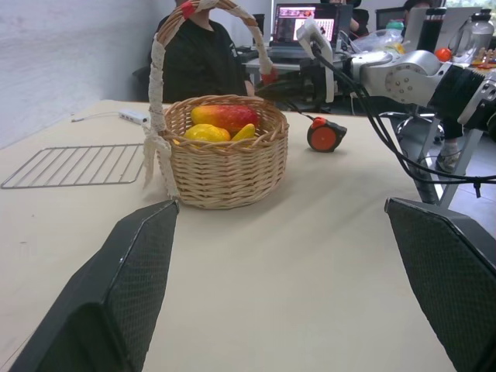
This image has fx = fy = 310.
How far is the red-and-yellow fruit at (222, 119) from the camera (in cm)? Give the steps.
Physical span ≈ 11.2 cm
Edges: (191, 118), (259, 121)
Span in pixels = √((259 − 191)² + (121 − 118)²) = 68 px
Distance from the camera = focal length × physical span ÷ span in pixels = 310 × 11.2 ÷ 68 = 51.1 cm
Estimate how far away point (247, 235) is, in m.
0.384
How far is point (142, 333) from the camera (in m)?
0.070
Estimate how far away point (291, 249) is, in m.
0.370
